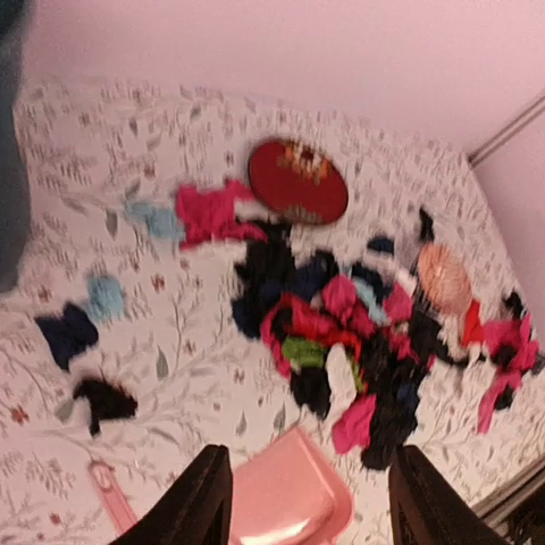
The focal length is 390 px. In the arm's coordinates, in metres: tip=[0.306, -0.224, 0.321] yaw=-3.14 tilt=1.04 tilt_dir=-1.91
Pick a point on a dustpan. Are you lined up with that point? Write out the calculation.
Dustpan: pixel (292, 500)
Going straight down, the gripper lands at: (157, 452)
Gap right in the image ≈ 0.146 m
Gap up in the image ≈ -0.043 m
Image right, in the arm's axes = (cos(yaw), sin(yaw)) = (cos(-3.14), sin(-3.14)) = (-1.000, -0.002)
Image up, in the arm's axes = (-sin(yaw), cos(yaw)) = (0.002, -1.000)
Move = gap right × image right + gap up × image up = 0.146 × (-1.000, -0.002) + (-0.043) × (0.002, -1.000) = (-0.146, 0.043) m
New position = tip + move = (0.306, -0.224) + (-0.146, 0.043) = (0.160, -0.181) m
Length of the move = √((-0.146)² + 0.043²) = 0.152 m
Lined up (within 0.02 m)? 0.152 ≥ 0.02, so no
